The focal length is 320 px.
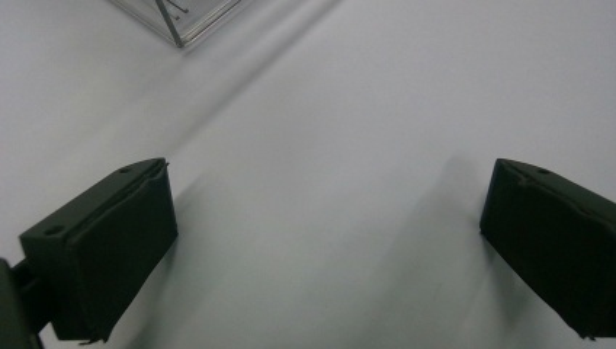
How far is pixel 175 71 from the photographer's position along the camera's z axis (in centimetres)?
11.9

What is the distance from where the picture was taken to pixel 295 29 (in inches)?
5.04

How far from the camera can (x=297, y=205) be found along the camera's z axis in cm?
10.0

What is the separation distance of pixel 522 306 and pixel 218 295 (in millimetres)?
87

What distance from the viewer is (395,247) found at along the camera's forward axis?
0.095 meters

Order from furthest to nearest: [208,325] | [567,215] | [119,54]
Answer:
[119,54] → [208,325] → [567,215]

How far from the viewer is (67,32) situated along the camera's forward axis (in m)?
0.127

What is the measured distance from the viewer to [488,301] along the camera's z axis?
90 millimetres

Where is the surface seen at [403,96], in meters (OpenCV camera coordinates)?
(0.035, -0.029, 0.116)

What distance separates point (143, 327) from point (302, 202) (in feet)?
0.186

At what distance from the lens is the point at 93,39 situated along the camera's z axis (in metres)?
0.125

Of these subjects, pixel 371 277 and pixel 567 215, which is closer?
pixel 567 215

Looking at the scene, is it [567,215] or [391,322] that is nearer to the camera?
[567,215]

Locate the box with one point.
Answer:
(177,22)

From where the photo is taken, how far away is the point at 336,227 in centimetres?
9.7

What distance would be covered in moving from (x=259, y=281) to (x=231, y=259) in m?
0.010

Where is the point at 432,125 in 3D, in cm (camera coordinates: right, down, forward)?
(4.4, -1.7, 11.1)

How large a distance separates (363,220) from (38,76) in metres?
0.131
